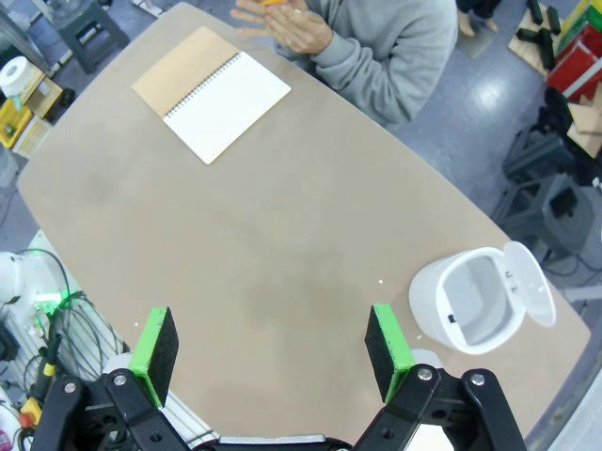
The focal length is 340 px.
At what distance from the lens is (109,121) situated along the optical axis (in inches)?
24.07

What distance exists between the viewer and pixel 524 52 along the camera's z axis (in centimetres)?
158.7

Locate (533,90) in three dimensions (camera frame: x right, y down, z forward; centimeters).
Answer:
(137.4, -84.7, 156.0)

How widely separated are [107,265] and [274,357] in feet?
1.143

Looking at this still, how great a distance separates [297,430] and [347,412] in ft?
0.292

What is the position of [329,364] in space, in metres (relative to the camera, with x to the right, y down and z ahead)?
(0.045, 0.211, 0.523)

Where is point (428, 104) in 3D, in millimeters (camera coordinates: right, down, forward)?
(639, -650, 1556)

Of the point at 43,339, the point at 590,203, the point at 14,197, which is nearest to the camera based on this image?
the point at 43,339

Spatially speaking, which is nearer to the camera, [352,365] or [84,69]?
[352,365]

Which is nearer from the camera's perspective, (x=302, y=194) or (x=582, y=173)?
(x=302, y=194)

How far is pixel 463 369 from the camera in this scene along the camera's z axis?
51.0 centimetres

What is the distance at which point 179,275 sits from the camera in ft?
1.822

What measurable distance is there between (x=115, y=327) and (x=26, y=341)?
0.465 metres

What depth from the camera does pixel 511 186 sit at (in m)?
1.401

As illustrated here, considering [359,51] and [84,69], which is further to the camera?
[84,69]

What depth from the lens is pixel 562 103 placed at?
3.390ft

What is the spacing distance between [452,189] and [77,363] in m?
0.911

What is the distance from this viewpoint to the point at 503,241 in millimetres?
546

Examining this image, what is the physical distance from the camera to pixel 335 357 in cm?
52.4

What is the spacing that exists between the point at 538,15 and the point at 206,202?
248.8 centimetres

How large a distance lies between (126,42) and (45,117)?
659 millimetres

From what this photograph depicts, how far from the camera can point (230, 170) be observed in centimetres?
58.1

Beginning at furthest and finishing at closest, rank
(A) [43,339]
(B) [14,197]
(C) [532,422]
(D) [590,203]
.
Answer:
1. (B) [14,197]
2. (D) [590,203]
3. (A) [43,339]
4. (C) [532,422]
